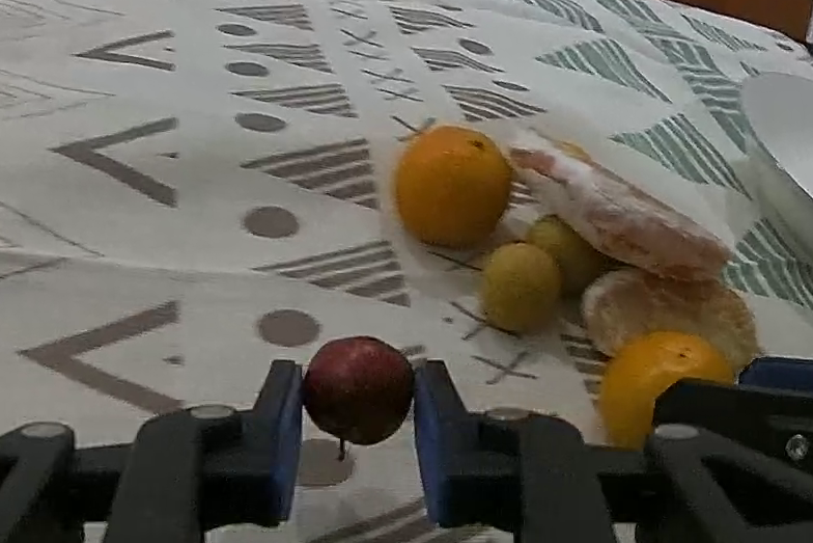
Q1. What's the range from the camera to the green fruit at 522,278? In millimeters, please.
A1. Estimated at 232 millimeters.

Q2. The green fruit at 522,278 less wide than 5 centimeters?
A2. yes

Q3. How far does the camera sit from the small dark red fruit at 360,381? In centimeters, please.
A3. About 13.9 centimeters.

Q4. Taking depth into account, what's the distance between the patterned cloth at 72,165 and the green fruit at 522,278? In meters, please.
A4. I'd say 0.151 meters.

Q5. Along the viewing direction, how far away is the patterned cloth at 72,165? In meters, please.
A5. 0.247 meters from the camera.

